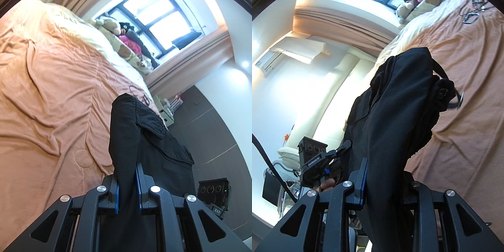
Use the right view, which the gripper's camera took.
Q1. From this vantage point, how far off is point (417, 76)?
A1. approximately 8.8 cm

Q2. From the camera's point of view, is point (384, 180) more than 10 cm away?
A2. no

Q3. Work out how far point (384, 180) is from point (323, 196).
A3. approximately 4.1 cm

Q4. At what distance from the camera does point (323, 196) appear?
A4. approximately 6.3 cm

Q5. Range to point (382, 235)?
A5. approximately 6.3 cm

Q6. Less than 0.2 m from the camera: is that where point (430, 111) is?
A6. yes

